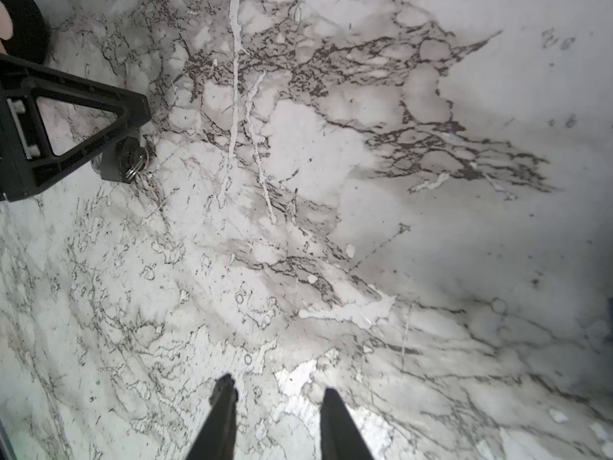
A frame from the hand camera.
(1) Could you estimate how far the point at (59, 33) is from the camera?
Solution: 31 cm.
(2) From this vantage point, how far off is the point at (462, 260)?
Solution: 13 cm.
(3) What's the 3D distance the point at (445, 38) to the point at (226, 245)?
Solution: 14 cm.
(4) What depth would a depth sensor at the camera report for the point at (226, 245)?
Solution: 19 cm.
(5) What's the camera depth reading for the point at (583, 455)?
Solution: 12 cm.
(6) Estimate the distance between the camera and the point at (445, 38).
Solution: 14 cm.
